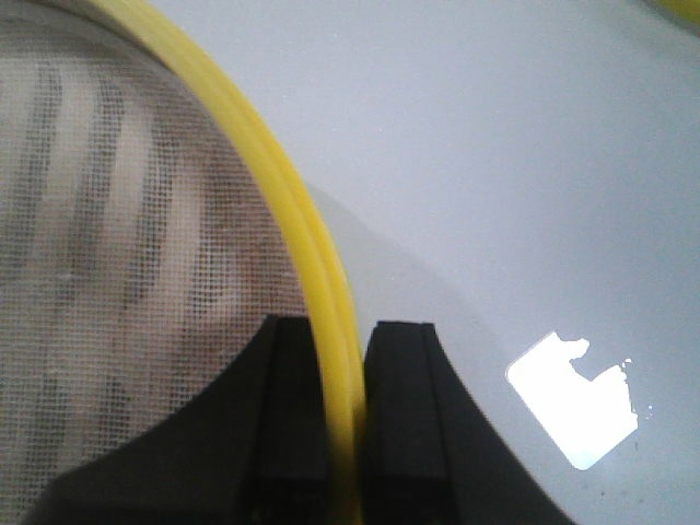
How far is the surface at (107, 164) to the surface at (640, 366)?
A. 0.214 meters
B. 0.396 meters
A
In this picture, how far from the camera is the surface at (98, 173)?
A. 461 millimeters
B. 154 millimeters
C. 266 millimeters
B
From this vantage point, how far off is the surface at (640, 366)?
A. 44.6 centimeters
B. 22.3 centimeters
B
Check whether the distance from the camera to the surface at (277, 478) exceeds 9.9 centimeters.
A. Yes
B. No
B
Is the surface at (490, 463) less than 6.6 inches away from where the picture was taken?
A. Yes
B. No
A
